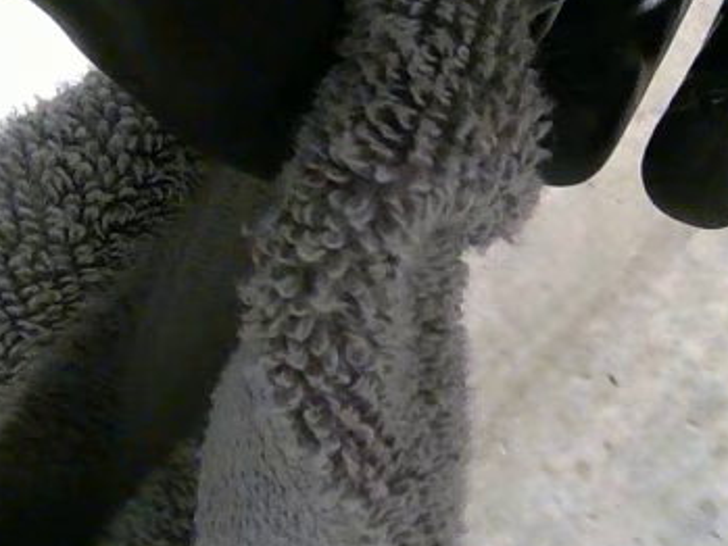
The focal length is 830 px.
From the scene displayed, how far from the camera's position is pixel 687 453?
2.184 feet

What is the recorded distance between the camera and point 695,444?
664 mm

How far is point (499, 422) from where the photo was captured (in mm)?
734

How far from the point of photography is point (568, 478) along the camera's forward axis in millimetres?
698

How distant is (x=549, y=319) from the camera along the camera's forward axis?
2.438ft

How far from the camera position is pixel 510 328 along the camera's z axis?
2.479 feet

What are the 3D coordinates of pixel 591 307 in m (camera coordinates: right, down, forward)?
(0.206, 0.031, 0.732)

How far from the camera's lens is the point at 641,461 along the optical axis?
2.223 feet

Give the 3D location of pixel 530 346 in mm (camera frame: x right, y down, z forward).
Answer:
(152, 67, 742)

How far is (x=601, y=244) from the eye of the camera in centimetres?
74.4

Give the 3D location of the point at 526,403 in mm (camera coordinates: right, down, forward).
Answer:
(146, 116, 730)

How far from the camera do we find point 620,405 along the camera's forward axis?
2.288 ft
